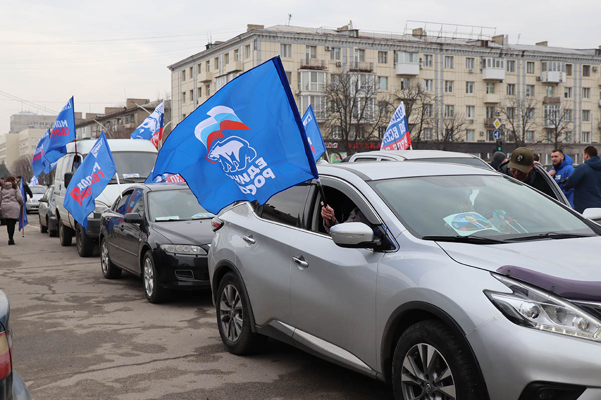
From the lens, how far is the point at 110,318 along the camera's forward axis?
25.7 feet

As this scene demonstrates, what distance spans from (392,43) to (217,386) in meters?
66.1

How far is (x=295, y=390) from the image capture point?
16.3ft

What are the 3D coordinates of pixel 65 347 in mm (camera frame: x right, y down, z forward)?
(-2286, 1434, 6500)

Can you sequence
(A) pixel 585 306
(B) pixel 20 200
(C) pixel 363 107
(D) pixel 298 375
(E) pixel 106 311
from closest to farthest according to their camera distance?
(A) pixel 585 306 < (D) pixel 298 375 < (E) pixel 106 311 < (B) pixel 20 200 < (C) pixel 363 107

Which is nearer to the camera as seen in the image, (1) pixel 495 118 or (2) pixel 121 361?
(2) pixel 121 361

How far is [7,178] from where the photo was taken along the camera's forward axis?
19.5 metres

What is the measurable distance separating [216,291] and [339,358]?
219cm

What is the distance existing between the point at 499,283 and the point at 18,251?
49.6ft

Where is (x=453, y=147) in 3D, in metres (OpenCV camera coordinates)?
(15.33, -5.24, 67.00)

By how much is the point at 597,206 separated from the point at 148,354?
7340 millimetres

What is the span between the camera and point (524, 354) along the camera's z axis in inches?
123

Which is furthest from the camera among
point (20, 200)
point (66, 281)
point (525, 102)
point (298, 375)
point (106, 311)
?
point (525, 102)

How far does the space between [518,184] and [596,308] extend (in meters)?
2.11

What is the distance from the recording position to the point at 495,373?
3.21 meters

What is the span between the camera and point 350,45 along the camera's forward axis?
67.0m

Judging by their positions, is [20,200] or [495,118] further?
[495,118]

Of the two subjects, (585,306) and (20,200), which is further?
(20,200)

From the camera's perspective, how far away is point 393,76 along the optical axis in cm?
6888

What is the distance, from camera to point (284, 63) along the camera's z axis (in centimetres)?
6344

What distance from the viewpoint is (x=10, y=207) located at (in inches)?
715

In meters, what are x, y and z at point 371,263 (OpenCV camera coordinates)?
(0.45, 0.40, 4.18)

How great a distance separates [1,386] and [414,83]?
68.7 m
